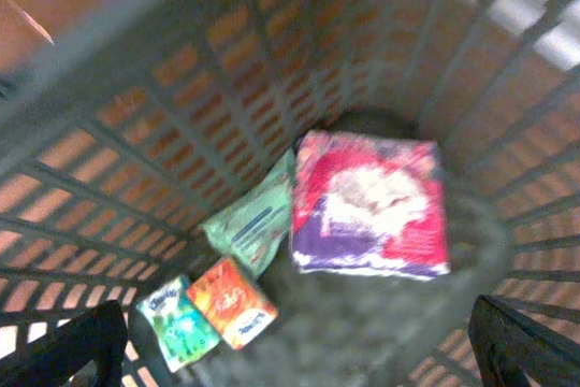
**Question:** Does the right side of the frame lie nearer to the pale green packet at (186, 333) than the left side does?
**Answer:** no

**Question:** If the camera were level and pointing due south, would the pale green packet at (186, 333) be toward the east or west?
**Answer:** east

